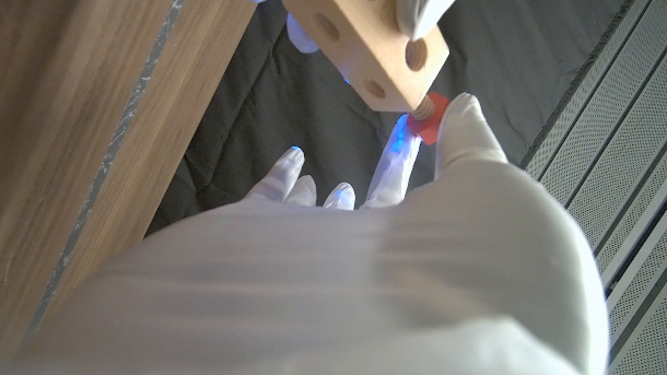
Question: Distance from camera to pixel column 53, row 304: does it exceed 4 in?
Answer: yes

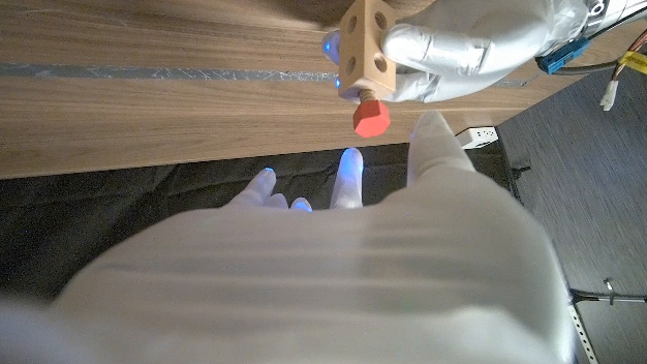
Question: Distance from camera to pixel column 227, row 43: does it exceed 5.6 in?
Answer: yes

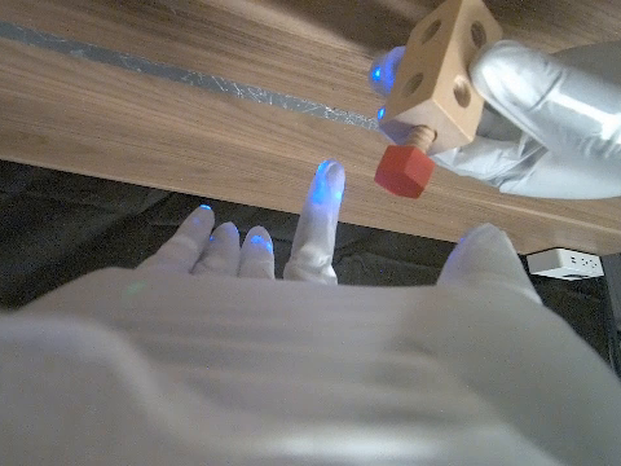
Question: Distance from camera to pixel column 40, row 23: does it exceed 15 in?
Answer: no

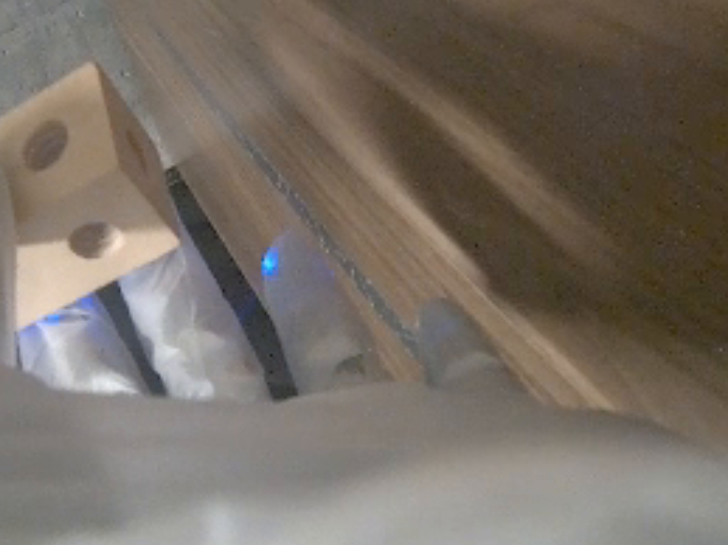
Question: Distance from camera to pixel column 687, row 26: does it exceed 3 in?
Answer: yes

